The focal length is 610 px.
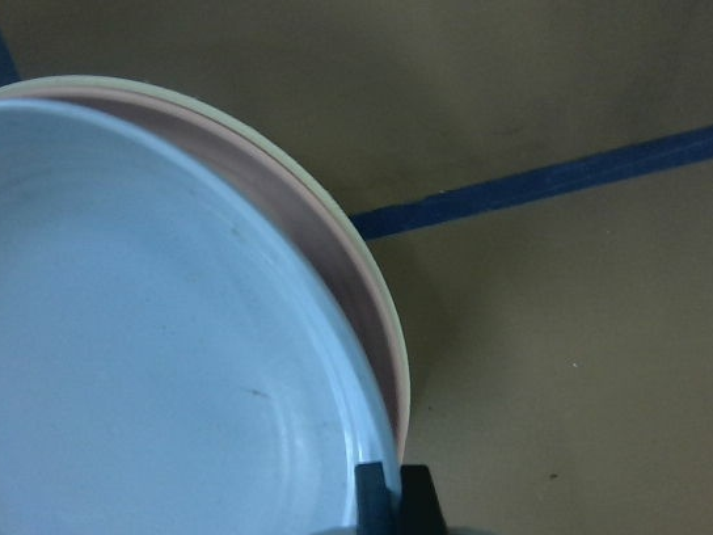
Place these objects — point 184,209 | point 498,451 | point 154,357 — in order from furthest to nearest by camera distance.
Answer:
1. point 498,451
2. point 154,357
3. point 184,209

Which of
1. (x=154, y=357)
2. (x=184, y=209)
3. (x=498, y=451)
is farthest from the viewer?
(x=498, y=451)

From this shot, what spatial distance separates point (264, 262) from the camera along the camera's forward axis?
18.0 cm

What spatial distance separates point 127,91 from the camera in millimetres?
172

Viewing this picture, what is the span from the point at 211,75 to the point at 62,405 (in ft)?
0.413

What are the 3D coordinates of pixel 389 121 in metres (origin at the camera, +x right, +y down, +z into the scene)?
(0.011, -0.047, 0.196)

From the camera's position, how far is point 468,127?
193 mm

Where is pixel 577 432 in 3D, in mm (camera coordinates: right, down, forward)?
(80, 60, 219)

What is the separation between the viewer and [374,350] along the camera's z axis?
0.609ft

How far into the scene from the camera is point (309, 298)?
0.178 m

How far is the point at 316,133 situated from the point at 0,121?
91mm

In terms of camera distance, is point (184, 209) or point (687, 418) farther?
point (687, 418)

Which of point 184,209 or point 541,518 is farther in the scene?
point 541,518

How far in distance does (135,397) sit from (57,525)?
2.33 inches

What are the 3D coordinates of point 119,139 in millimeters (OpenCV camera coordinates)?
(-64, -35, 165)

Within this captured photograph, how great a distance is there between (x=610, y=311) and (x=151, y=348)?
0.155m

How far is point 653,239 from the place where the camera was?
7.68 inches

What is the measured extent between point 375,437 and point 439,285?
6.2 cm

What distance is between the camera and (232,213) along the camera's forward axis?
0.563ft

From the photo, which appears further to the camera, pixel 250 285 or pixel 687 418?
pixel 687 418

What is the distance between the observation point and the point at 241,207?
17.0 cm

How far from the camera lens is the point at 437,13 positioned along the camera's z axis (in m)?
0.185
